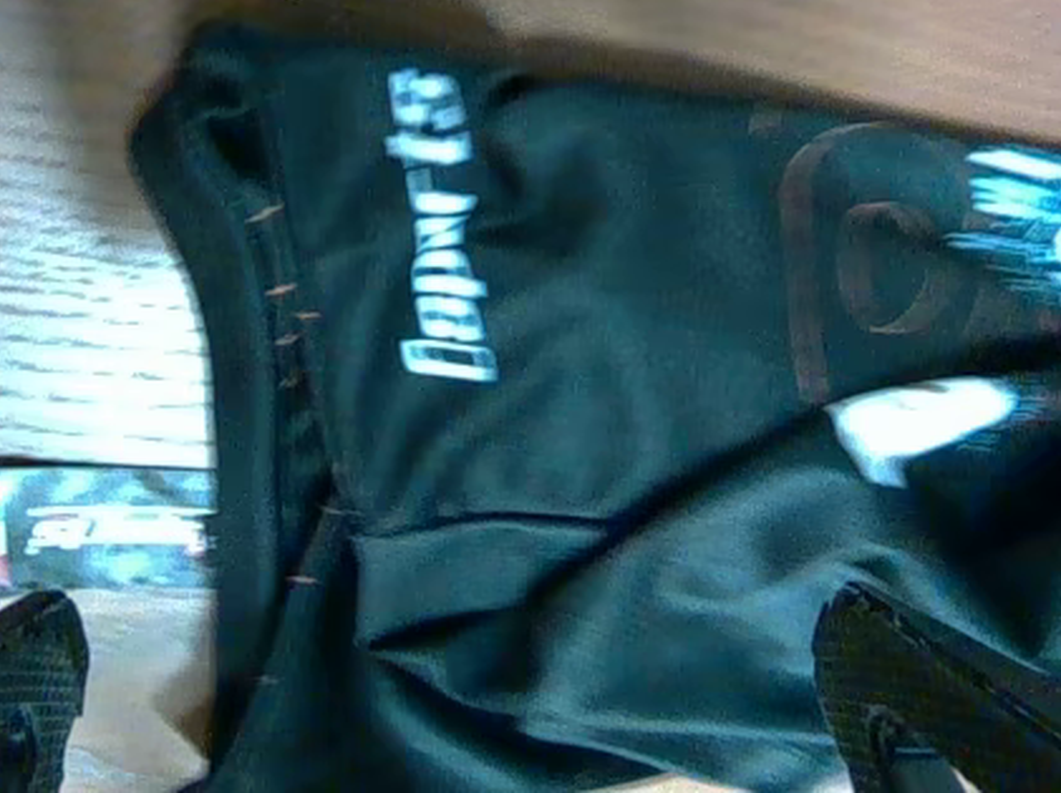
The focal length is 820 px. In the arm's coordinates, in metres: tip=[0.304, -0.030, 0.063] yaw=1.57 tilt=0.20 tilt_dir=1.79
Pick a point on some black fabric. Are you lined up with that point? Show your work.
Black fabric: pixel (578, 293)
Where the gripper would land: (382, 387)
Error right in the image ~ 0.036 m
Error up in the image ~ 0.016 m
Image right, in the arm's axes = (cos(yaw), sin(yaw)) = (cos(1.57), sin(1.57)) = (0.001, 1.000)
Image up, in the arm's axes = (-sin(yaw), cos(yaw)) = (-1.000, 0.001)
Move = error right * image right + error up * image up = 0.036 * (0.001, 1.000) + 0.016 * (-1.000, 0.001) = (-0.016, 0.036) m
Goal = tip + move = (0.304, -0.030) + (-0.016, 0.036) = (0.288, 0.006) m
Length of the move = sqrt((-0.016)**2 + 0.036**2) = 0.039 m
Lined up (within 0.02 m)? 0.039 >= 0.02, so no
